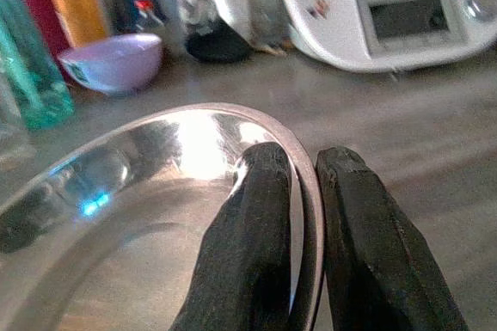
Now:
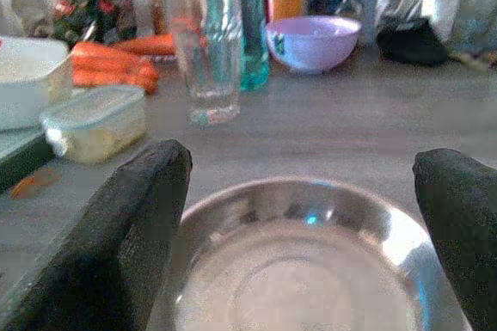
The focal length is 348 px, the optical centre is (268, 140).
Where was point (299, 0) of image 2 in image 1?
[99, 23]
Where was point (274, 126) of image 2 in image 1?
hidden
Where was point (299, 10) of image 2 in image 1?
[102, 33]
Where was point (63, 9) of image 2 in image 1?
out of view
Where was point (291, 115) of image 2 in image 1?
[97, 140]
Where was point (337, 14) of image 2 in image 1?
[140, 30]
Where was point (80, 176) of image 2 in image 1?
out of view
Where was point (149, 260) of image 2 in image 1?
on the gripper
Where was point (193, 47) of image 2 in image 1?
out of view
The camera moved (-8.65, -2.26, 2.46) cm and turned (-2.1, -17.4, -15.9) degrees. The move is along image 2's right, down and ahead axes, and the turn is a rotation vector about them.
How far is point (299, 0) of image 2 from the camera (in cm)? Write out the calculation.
Match in image 1: (99, 23)
Lens distortion: small
Without the rotation = (99, 23) rotated by (2.1, 17.4, 15.9) degrees = (250, -7)
Parallax in x = 250 - 299 = -49 px
Pixels from centre = 250 - 268 = -18 px
Depth = (focal length * move right - pixels from centre * move ahead) / parallax = (348 * (-8.65) - (-18) * 2.46) / (-49) = (-3010.2 - (-44.28)) / (-49) = -2965.92 / (-49) = 60.5 cm
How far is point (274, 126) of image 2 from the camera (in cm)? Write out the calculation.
Match in image 1: hidden, so can't triangulate
Depth ≈ 38.0 cm
